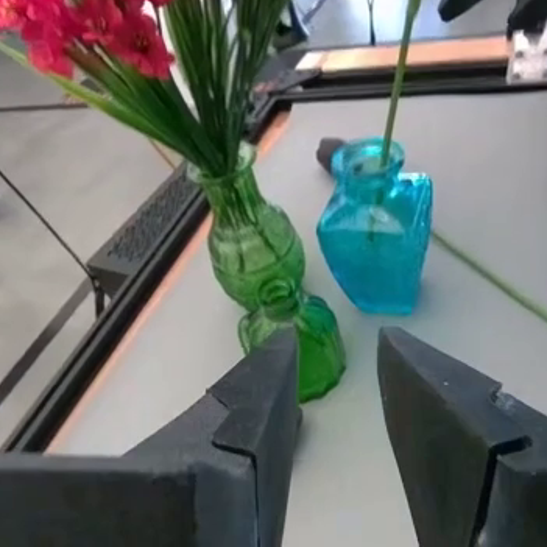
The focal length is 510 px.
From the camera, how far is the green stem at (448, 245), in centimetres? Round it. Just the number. 43
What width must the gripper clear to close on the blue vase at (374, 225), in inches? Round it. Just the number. 3
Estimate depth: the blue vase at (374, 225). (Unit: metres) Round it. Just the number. 0.33
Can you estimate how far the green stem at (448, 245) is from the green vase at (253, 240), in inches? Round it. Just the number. 7
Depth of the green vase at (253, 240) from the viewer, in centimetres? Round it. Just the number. 37
